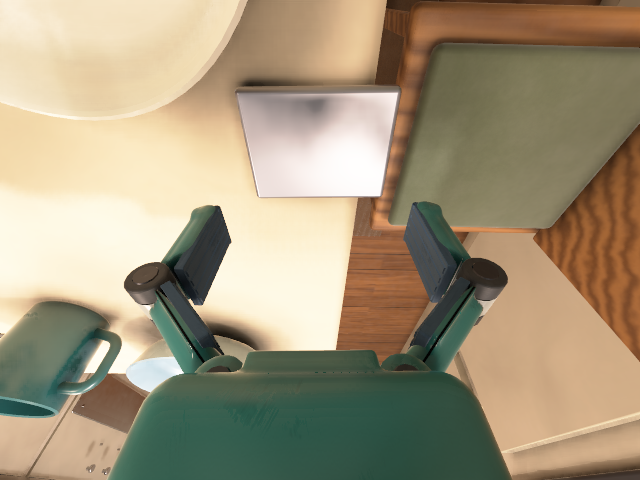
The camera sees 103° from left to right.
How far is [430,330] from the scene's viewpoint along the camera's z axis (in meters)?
0.075

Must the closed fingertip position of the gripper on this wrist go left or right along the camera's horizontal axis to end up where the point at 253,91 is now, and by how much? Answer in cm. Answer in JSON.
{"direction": "left", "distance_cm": 3.3}

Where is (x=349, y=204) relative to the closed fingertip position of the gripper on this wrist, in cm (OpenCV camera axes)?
(2.5, -1.8, 5.9)

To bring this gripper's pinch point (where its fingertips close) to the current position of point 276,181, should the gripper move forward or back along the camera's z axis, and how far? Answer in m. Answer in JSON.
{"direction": "forward", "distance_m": 0.035}

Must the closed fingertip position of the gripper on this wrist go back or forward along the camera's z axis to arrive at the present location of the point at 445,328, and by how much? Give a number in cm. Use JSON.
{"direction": "back", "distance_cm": 6.1}

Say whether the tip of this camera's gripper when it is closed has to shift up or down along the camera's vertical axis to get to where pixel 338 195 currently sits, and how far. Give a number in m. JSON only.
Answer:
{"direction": "up", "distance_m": 0.022}

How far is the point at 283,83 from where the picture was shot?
0.138 meters

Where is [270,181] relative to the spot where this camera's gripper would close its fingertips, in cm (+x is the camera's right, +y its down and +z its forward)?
(-3.2, -3.0, 3.5)

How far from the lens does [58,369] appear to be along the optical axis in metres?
0.255

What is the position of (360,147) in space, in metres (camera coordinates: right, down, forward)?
(0.025, -0.056, 0.154)

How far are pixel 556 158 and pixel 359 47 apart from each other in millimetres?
502

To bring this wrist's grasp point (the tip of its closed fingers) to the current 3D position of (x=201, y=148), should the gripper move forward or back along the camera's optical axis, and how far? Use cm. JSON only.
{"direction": "forward", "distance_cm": 2.8}

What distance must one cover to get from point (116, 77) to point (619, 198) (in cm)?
68.0

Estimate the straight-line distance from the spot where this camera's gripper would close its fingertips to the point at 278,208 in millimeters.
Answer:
69

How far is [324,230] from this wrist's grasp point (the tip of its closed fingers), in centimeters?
7.6

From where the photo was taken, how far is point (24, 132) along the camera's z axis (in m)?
0.157

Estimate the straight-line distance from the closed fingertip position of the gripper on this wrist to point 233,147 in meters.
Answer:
0.078

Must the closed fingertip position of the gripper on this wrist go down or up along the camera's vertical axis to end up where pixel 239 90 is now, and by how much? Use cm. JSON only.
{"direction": "up", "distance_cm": 7.0}

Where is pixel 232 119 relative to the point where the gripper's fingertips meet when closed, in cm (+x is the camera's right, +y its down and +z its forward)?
(-5.0, -6.2, 1.5)

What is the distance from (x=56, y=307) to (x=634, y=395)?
104.2 cm
